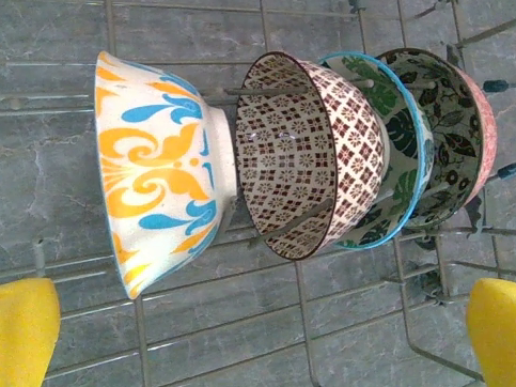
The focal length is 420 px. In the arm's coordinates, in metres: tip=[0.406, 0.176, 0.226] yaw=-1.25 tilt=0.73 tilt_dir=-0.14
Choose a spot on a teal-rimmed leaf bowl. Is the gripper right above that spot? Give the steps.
Teal-rimmed leaf bowl: pixel (393, 139)
Spot straight below the gripper: (180, 261)
Offset right in the image ≈ 0.117 m
Offset up in the image ≈ 0.063 m
Image right, in the arm's axes = (cos(yaw), sin(yaw)) = (cos(-1.25), sin(-1.25)) = (0.315, -0.949)
Image up, in the arm's axes = (-sin(yaw), cos(yaw)) = (0.949, 0.315)
Move = offset right · image right + offset up · image up = 0.117 · (0.315, -0.949) + 0.063 · (0.949, 0.315) = (0.097, -0.091) m
Target = tip + move = (0.406, 0.176) + (0.097, -0.091) = (0.503, 0.085) m
Distance to move = √(0.097² + (-0.091)²) = 0.133 m
Lined up (within 0.02 m)? 0.133 ≥ 0.02, so no
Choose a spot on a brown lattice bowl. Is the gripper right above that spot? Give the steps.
Brown lattice bowl: pixel (306, 157)
Spot straight below the gripper: (180, 261)
Offset right in the image ≈ 0.094 m
Offset up in the image ≈ 0.060 m
Image right, in the arm's axes = (cos(yaw), sin(yaw)) = (cos(-1.25), sin(-1.25)) = (0.315, -0.949)
Image up, in the arm's axes = (-sin(yaw), cos(yaw)) = (0.949, 0.315)
Move = offset right · image right + offset up · image up = 0.094 · (0.315, -0.949) + 0.060 · (0.949, 0.315) = (0.087, -0.070) m
Target = tip + move = (0.406, 0.176) + (0.087, -0.070) = (0.493, 0.106) m
Distance to move = √(0.087² + (-0.070)²) = 0.112 m
Lined up (within 0.02 m)? 0.112 ≥ 0.02, so no
